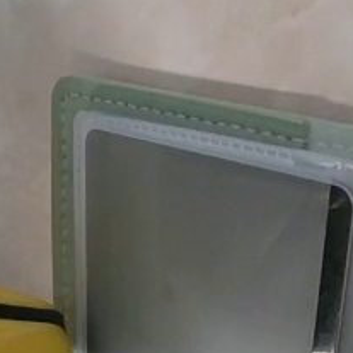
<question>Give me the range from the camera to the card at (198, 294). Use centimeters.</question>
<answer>Approximately 12.4 cm</answer>
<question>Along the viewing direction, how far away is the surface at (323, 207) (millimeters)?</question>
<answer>Approximately 102 mm</answer>
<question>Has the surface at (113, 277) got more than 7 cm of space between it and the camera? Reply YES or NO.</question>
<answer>YES</answer>
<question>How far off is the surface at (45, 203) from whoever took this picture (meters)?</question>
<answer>Approximately 0.154 m</answer>
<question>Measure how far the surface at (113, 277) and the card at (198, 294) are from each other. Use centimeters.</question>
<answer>Approximately 2.4 cm</answer>
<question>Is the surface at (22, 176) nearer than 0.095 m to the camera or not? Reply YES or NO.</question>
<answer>NO</answer>
